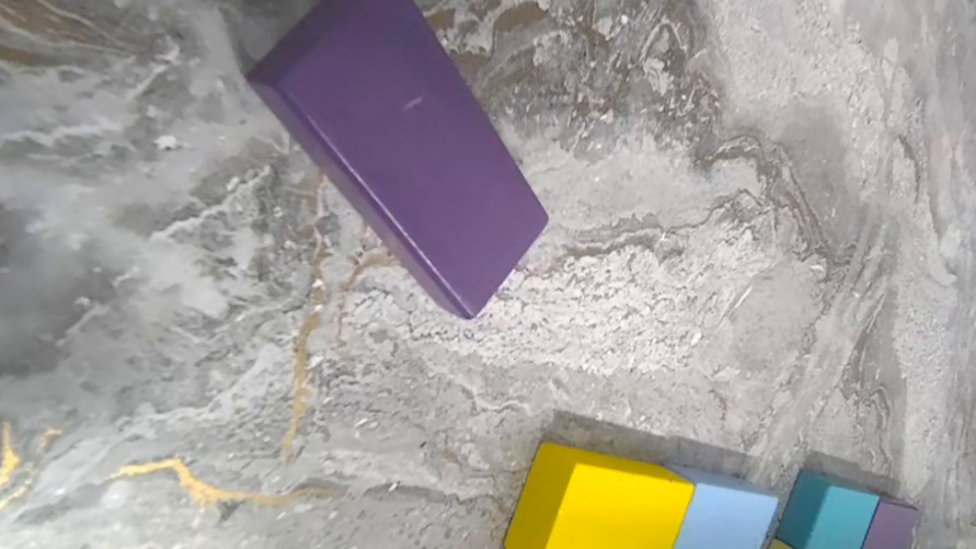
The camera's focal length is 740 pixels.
Would a 5 centimeters slot accommodate the purple block at 359,81 widthwise? Write 1 for yes and 0 for no. -> 1
From the image, estimate how long the purple block at 359,81 really is. -> around 6.0 centimeters
Please compare the yellow block at 600,511 and the teal block at 827,515 and say which is nearer to the camera. -> the yellow block
